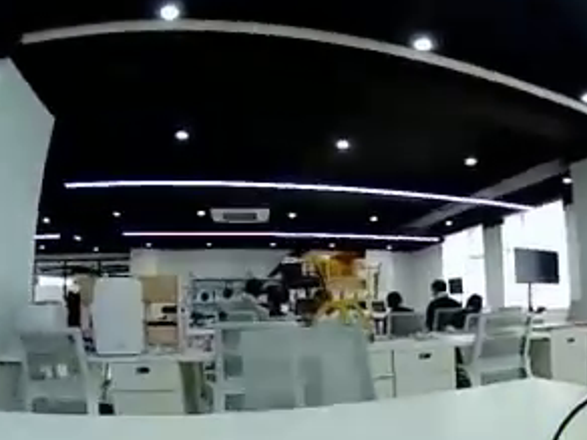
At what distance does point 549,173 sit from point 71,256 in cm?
667.4

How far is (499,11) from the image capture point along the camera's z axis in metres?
2.400

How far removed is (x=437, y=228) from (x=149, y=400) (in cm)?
447.7

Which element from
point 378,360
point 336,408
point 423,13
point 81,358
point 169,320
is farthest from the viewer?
point 169,320

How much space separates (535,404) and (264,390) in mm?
872

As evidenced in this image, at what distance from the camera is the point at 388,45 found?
102.62 inches

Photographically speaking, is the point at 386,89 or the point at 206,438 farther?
the point at 386,89

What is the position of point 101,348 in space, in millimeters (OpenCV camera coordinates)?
(-1069, 606, 2037)

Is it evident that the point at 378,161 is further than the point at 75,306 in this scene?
Yes

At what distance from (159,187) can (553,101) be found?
174.09 inches

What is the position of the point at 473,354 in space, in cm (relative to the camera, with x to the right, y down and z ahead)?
(106.5, 80.9, 229.1)

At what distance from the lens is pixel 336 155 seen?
4840 millimetres

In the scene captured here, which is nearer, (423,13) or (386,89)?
(423,13)

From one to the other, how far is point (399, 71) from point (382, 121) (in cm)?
82.8

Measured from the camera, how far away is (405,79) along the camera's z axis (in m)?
3.332

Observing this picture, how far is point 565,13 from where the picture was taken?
2214mm

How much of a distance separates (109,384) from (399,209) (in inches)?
172.27

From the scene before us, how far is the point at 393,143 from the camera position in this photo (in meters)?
4.462

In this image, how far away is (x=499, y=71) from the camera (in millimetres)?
2772

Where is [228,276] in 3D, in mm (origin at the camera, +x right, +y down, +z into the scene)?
(-893, 717, 5650)

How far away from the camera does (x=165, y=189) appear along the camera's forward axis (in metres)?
5.243

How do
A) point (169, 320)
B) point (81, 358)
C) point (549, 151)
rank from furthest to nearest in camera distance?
point (549, 151) → point (169, 320) → point (81, 358)

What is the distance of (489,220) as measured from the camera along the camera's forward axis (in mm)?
5157
